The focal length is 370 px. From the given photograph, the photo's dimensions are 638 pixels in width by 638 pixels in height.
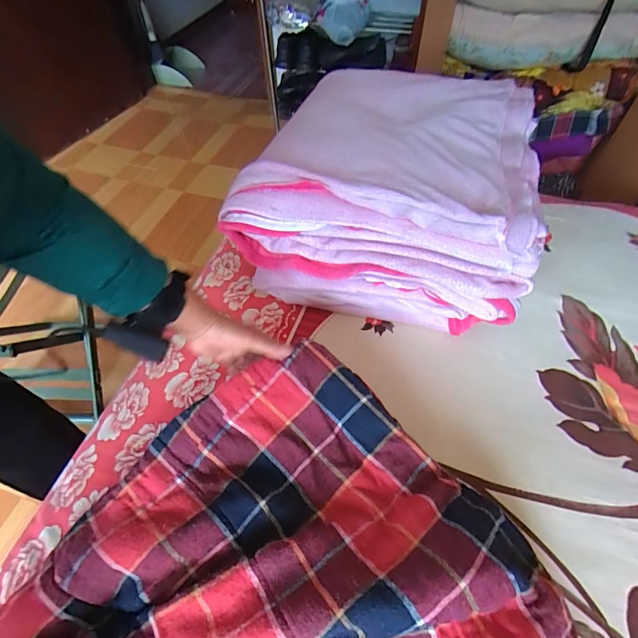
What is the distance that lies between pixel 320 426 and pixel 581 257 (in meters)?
0.612

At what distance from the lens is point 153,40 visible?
1910 millimetres

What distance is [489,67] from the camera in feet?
3.816

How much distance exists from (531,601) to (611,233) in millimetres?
699

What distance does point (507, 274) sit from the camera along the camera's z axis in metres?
0.472

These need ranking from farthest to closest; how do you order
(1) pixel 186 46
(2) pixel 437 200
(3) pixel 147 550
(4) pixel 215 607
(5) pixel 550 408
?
(1) pixel 186 46, (5) pixel 550 408, (2) pixel 437 200, (3) pixel 147 550, (4) pixel 215 607

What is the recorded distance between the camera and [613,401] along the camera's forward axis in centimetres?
55.1

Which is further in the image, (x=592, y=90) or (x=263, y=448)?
(x=592, y=90)

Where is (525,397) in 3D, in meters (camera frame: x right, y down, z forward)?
(0.310, 0.117, 0.554)

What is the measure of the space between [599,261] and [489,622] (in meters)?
0.646

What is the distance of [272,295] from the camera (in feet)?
2.132

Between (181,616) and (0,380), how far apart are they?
389mm

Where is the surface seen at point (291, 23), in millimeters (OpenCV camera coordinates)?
(-94, -1032, 1292)

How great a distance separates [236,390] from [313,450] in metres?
0.121

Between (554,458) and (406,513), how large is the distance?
0.252 metres

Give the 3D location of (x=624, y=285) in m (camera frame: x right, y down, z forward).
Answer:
(0.551, -0.060, 0.667)

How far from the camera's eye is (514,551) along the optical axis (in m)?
0.386

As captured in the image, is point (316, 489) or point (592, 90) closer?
point (316, 489)

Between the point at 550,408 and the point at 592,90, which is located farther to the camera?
the point at 592,90

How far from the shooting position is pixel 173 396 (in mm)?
547

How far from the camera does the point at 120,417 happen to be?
540 mm

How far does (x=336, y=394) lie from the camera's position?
45.5cm

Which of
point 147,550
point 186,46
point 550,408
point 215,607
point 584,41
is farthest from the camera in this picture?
point 186,46
